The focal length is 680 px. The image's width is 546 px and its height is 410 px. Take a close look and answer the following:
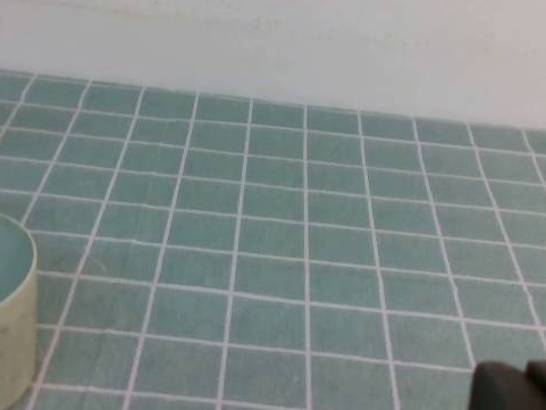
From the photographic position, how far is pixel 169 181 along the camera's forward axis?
21.10 inches

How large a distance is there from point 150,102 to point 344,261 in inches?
9.68

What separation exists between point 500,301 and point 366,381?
128 mm

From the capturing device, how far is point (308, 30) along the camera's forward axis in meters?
0.611

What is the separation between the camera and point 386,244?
513 millimetres

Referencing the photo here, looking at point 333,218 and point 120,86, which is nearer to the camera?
point 333,218

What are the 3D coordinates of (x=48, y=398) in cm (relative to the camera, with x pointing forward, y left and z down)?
(37.4, 12.4, 10.7)

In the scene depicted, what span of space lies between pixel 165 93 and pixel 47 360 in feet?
1.026

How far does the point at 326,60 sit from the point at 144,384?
0.355 m

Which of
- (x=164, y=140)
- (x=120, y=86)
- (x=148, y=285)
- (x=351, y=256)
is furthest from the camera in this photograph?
(x=120, y=86)

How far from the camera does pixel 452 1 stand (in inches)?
23.31

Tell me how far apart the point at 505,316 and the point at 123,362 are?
257 mm

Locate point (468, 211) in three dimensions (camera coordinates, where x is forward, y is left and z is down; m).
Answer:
(0.557, -0.155, 0.006)

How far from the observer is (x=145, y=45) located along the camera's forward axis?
0.623 meters

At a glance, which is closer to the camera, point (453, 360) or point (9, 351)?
point (9, 351)

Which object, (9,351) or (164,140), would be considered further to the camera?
(164,140)

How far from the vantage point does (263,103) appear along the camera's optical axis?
2.117ft

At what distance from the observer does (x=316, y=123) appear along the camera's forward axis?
63.0cm

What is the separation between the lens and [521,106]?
0.653 meters

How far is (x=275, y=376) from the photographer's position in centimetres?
40.7

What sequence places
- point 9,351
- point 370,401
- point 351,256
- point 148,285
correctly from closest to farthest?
point 9,351
point 370,401
point 148,285
point 351,256

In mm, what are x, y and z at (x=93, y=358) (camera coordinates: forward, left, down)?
(398, 106, 90)

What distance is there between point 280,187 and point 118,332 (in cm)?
19.1
